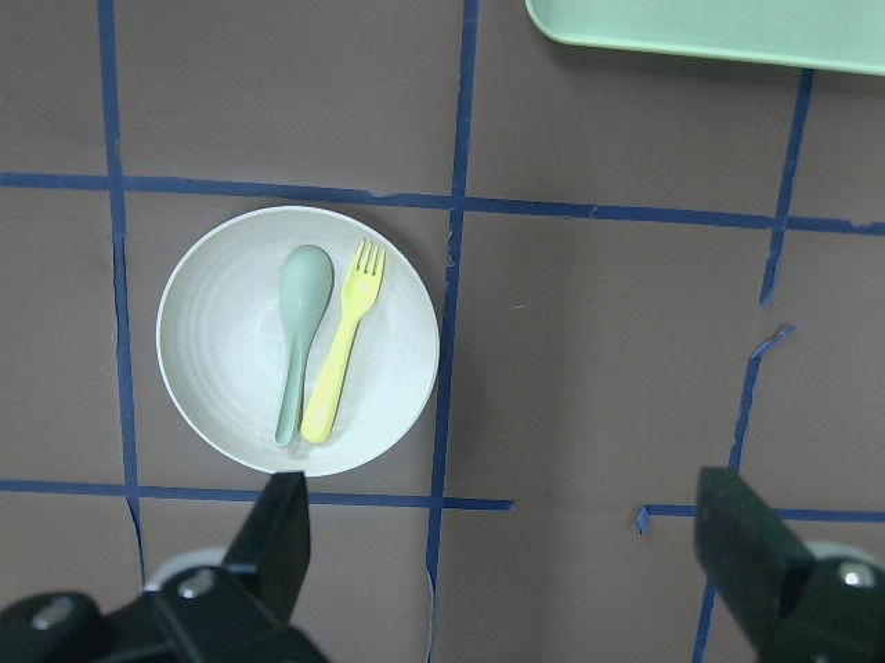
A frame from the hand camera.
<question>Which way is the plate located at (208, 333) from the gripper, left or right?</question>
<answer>left</answer>
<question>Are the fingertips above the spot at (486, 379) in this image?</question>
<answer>no</answer>
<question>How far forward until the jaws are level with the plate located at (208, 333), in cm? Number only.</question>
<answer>31.1</answer>
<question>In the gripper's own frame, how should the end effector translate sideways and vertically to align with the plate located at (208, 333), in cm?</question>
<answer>left by 19.9; down by 3.0</answer>
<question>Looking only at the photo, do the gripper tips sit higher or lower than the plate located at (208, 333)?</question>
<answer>lower</answer>
